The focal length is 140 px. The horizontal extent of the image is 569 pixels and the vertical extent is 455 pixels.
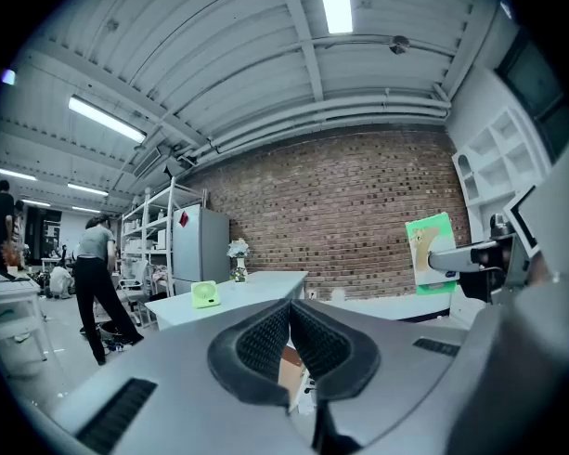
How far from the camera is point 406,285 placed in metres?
1.210

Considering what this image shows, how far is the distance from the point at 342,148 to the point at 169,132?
2.692 meters

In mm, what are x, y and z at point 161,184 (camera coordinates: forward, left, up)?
(2670, 2924, 1033)

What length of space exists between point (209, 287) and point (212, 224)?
3.556 feet

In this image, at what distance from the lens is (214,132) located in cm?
196.1

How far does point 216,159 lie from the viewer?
7.221ft

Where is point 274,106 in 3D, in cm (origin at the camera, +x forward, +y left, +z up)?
(162.1, 15.0, 171.1)

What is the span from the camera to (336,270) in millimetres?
1479

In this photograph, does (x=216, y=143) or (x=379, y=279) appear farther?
(x=216, y=143)

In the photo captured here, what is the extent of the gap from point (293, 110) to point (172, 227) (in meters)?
2.093

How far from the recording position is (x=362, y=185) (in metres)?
1.461

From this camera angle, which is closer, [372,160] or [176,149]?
[372,160]

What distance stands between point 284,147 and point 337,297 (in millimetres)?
2061

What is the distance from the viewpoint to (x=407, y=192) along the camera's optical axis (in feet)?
4.208

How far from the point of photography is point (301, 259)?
63.61 inches

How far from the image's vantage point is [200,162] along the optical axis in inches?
80.58

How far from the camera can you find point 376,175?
4.639ft

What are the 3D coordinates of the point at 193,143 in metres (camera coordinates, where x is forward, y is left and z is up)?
(1.843, 1.466, 1.353)

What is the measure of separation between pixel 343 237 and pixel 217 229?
4.956 feet

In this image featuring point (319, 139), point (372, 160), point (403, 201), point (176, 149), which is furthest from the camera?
point (176, 149)

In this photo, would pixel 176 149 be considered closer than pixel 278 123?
No

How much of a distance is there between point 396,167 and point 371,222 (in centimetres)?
76.5

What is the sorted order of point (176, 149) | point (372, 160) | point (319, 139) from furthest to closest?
point (176, 149) > point (319, 139) > point (372, 160)
